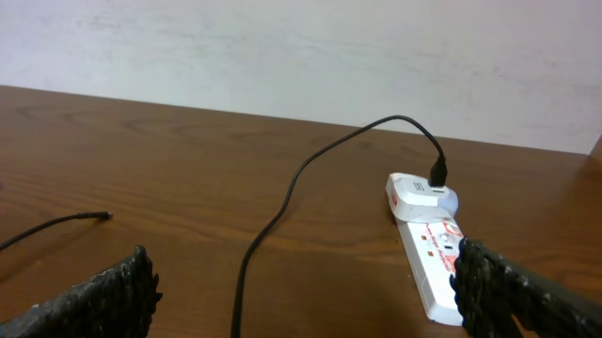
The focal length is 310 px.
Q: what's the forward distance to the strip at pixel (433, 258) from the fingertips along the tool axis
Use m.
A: 0.167 m
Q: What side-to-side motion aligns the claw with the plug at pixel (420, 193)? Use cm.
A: 13.6 cm to the right
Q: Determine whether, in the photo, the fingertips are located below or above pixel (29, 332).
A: above
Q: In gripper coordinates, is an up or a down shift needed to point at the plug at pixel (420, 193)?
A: down
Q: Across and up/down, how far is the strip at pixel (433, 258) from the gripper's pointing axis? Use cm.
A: 13.3 cm to the right / 13.7 cm down
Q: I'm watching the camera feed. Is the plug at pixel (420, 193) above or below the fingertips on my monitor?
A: above
